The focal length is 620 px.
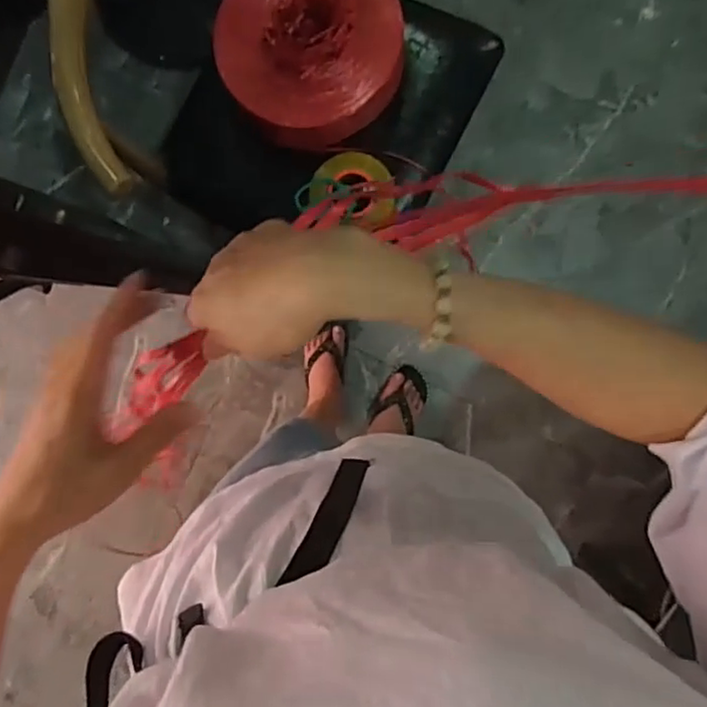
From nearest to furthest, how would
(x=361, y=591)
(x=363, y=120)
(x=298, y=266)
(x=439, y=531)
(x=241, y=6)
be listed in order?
(x=298, y=266) < (x=361, y=591) < (x=439, y=531) < (x=241, y=6) < (x=363, y=120)

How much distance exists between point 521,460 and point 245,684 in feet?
3.785

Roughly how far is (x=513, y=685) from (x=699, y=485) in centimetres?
13.7

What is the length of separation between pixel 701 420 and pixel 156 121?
1362mm

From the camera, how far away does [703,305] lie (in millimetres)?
1332

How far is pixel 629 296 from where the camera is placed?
1.351 meters

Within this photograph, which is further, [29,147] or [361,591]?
[29,147]

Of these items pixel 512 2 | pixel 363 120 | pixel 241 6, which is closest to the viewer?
pixel 241 6

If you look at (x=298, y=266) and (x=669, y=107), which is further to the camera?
(x=669, y=107)

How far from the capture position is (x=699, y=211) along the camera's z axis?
50.46 inches

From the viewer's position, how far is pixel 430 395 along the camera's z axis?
132.3 centimetres

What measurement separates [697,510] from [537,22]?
4.133 ft

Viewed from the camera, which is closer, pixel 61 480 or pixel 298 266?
pixel 298 266

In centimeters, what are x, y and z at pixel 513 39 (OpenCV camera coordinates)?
(33.5, -66.2, 127.7)

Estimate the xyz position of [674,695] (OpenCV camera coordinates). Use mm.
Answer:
(106, 113, 223)

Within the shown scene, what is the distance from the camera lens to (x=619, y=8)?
52.11 inches

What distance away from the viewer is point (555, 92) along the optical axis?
51.28 inches

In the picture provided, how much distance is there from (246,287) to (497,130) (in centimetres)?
118.9

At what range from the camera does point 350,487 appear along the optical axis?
0.500 m

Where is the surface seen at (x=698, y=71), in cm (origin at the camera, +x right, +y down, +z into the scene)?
(71.0, -58.6, 128.0)

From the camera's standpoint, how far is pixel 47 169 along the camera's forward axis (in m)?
1.316

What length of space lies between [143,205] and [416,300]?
1133 millimetres

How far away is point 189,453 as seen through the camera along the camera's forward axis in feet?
4.389
